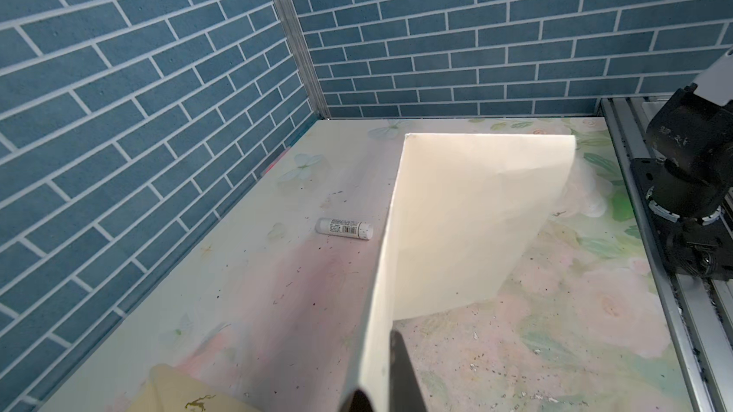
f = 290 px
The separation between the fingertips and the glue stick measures 0.396 meters.
